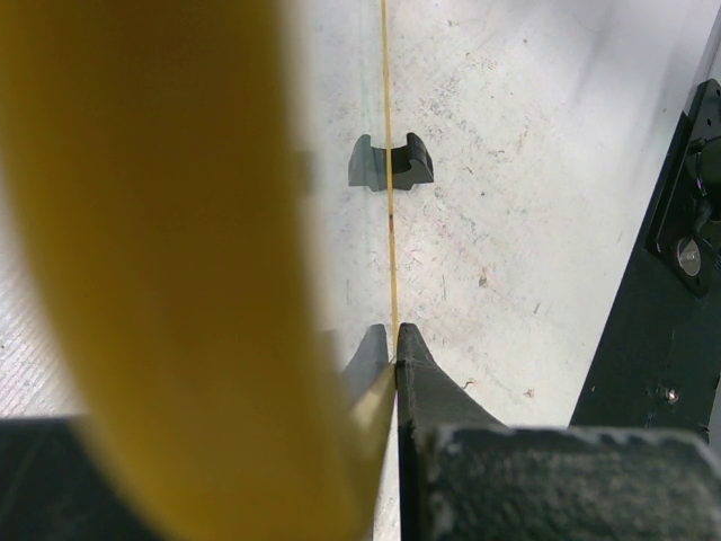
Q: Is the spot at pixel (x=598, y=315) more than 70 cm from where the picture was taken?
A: No
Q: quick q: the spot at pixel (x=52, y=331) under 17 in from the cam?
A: Yes
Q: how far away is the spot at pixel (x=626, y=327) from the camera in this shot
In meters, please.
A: 0.313 m
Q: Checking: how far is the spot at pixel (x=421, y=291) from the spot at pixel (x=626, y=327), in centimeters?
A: 16.4 cm
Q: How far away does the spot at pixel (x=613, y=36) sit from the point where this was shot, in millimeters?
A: 356 mm
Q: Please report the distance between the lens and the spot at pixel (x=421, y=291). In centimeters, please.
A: 24.9 cm
